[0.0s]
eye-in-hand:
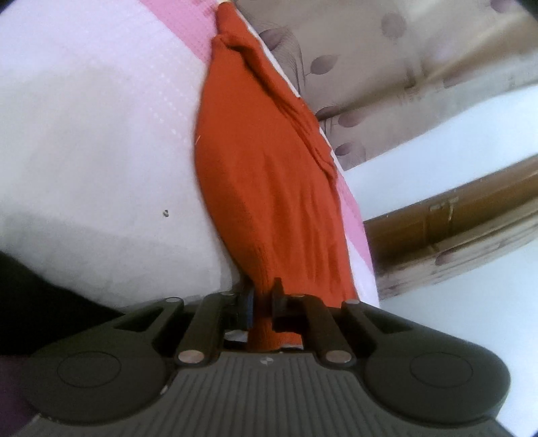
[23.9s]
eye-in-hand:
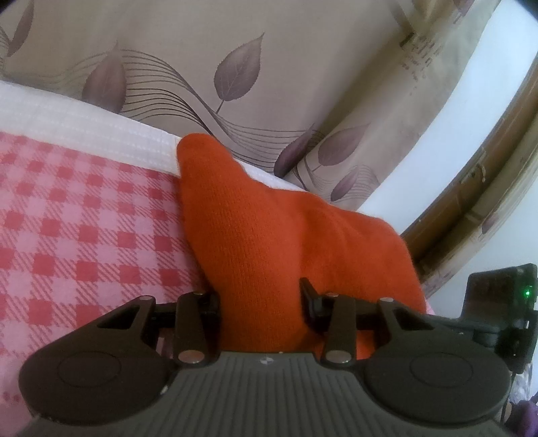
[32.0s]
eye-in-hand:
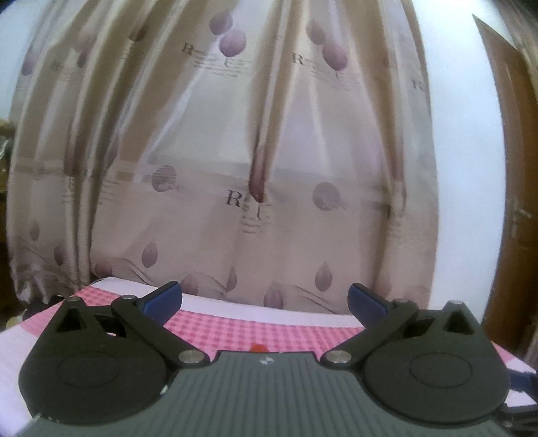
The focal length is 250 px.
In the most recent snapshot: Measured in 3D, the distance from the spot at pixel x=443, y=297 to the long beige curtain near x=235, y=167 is eighty-three centimetres.
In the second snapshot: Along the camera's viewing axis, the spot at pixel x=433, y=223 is ninety-five centimetres out.
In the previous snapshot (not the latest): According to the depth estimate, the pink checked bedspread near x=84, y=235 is twelve centimetres from the camera.
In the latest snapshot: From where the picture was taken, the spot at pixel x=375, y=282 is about sixty-nine centimetres away.
